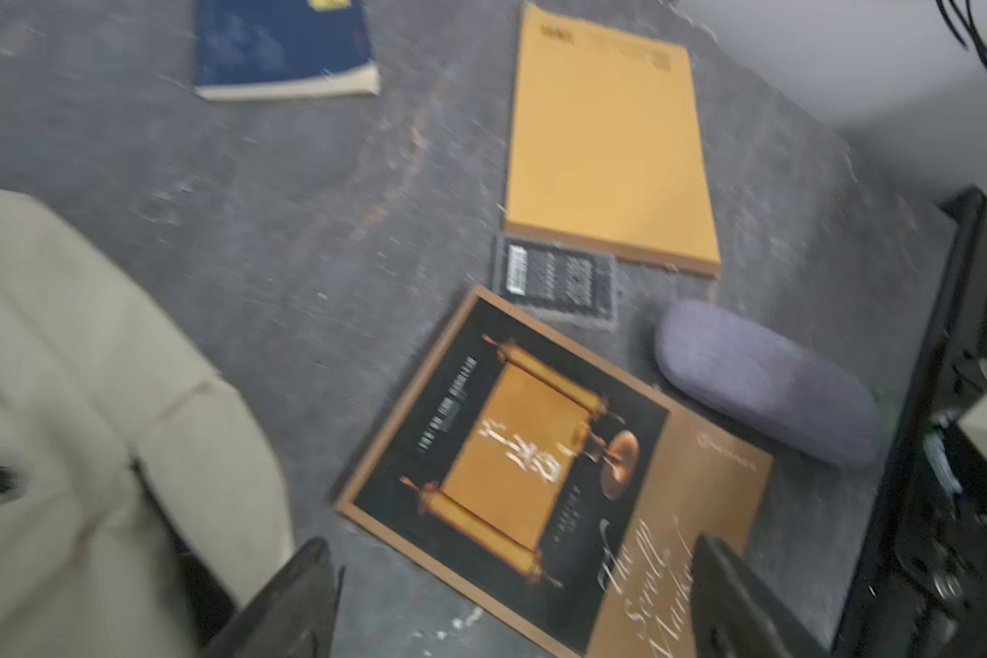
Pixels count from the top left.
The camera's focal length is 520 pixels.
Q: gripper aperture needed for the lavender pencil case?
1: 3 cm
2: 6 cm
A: 2
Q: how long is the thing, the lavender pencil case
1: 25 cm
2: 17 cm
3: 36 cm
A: 2
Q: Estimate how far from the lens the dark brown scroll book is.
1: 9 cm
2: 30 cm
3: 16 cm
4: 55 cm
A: 2
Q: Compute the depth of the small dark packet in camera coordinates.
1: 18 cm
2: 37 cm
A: 2
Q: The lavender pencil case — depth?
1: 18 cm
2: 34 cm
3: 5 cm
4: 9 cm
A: 2
